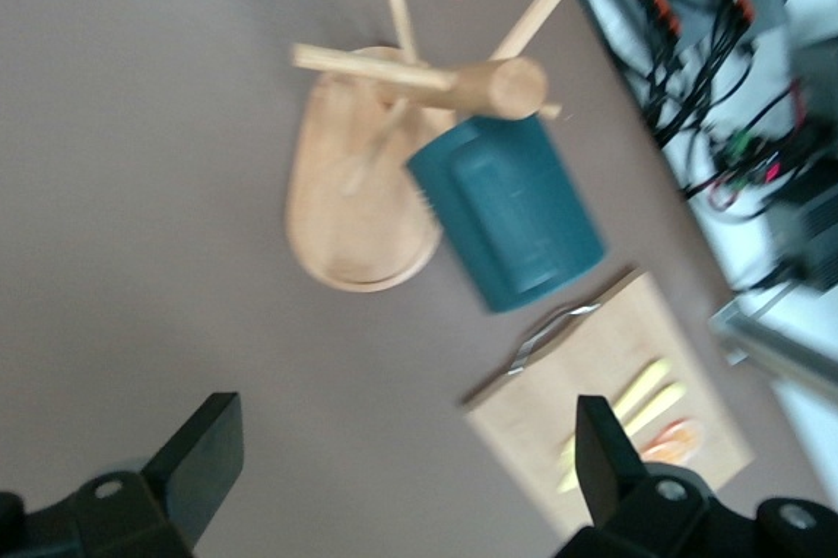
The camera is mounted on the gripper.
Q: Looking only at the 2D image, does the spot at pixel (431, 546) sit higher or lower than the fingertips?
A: In the 2D image, the spot at pixel (431, 546) appears lower than the fingertips.
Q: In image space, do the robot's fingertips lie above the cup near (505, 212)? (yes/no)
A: No.
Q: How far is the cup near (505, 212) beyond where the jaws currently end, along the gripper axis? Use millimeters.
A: 108 mm ahead.
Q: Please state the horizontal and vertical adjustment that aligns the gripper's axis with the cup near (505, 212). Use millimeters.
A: The gripper should go 39 mm right and 54 mm up.
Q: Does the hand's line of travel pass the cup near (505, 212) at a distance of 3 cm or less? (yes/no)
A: no
